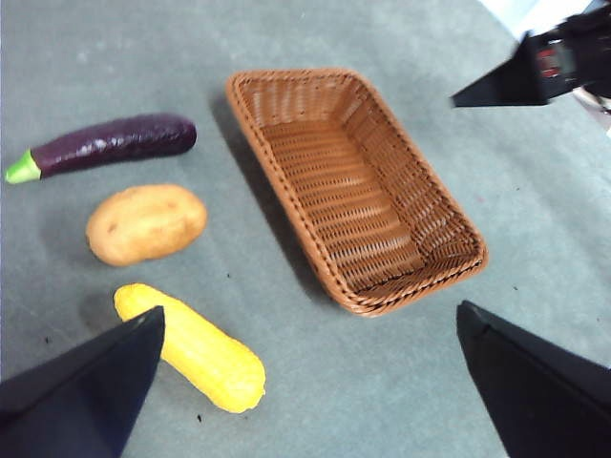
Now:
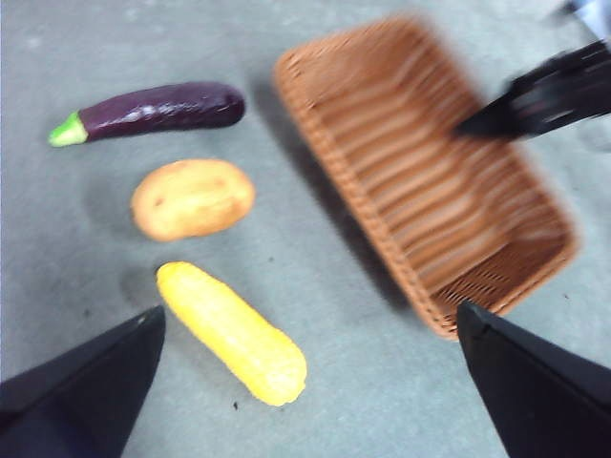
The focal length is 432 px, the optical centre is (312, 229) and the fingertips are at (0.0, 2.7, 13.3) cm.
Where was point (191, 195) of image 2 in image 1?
[143, 218]
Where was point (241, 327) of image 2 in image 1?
[198, 340]
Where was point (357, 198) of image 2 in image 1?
[302, 212]
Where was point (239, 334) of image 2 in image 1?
[196, 346]
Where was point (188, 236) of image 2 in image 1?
[144, 258]
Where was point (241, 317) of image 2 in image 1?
[198, 331]
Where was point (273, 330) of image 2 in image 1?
[231, 341]
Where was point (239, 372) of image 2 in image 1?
[199, 384]
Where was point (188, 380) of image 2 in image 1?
[150, 396]
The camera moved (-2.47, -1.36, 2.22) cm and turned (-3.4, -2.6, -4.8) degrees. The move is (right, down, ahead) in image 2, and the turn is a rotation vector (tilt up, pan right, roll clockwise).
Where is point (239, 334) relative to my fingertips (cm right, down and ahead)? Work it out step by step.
In image 1: (196, 346)
Lens distortion: small
Without the rotation = (196, 346) rotated by (3.4, 2.6, 4.8) degrees = (210, 309)
Disparity in x = 210 - 239 = -29 px
Pixels from centre = 210 - 312 = -102 px
Depth = (focal length · move right - pixels from centre · move ahead) / disparity = (432 · (-2.47) - (-102) · 2.22) / (-29) = (-1067.04 - (-226.44)) / (-29) = -840.6 / (-29) = 29.0 cm
Right of the camera = (x - centre x) · depth / focal length = (239 - 312) · 29.0 / 432 = -4.9 cm
Down from the camera = (y - centre y) · depth / focal length = (334 - 229) · 29.0 / 432 = 7.0 cm
Offset = (right, down, depth) - fingertips = (-4.9, 7.0, 29.0) - (0.0, 2.7, 13.3) = (-4.9, 4.3, 15.7) cm
Is that point where the fingertips would close? no
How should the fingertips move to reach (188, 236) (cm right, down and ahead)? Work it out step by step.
In image 1: (144, 258)
Lens distortion: small
Without the rotation = (144, 258) rotated by (3.4, 2.6, 4.8) degrees = (166, 219)
Disparity in x = 166 - 188 = -22 px
Pixels from centre = 166 - 312 = -146 px
Depth = (focal length · move right - pixels from centre · move ahead) / disparity = (432 · (-2.47) - (-146) · 2.22) / (-22) = (-1067.04 - (-324.12)) / (-22) = -742.92 / (-22) = 33.8 cm
Right of the camera = (x - centre x) · depth / focal length = (188 - 312) · 33.8 / 432 = -9.7 cm
Down from the camera = (y - centre y) · depth / focal length = (236 - 229) · 33.8 / 432 = 0.5 cm
Offset = (right, down, depth) - fingertips = (-9.7, 0.5, 33.8) - (0.0, 2.7, 13.3) = (-9.7, -2.2, 20.5) cm
Is that point where the fingertips would close? no
